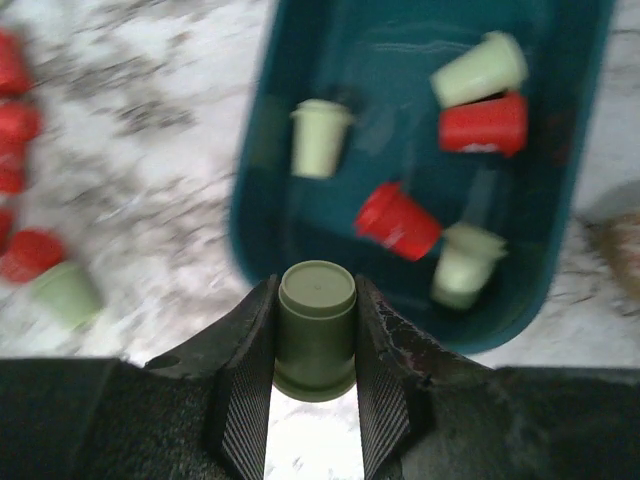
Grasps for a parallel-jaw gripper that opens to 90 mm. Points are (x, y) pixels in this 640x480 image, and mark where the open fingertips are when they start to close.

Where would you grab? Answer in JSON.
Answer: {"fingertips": [[74, 249], [84, 340]]}

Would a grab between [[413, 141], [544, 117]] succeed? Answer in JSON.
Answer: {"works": false, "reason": "blocked"}

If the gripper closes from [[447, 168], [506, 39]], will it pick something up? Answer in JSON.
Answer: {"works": true}

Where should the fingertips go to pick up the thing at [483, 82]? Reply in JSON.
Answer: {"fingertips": [[457, 169], [482, 33]]}

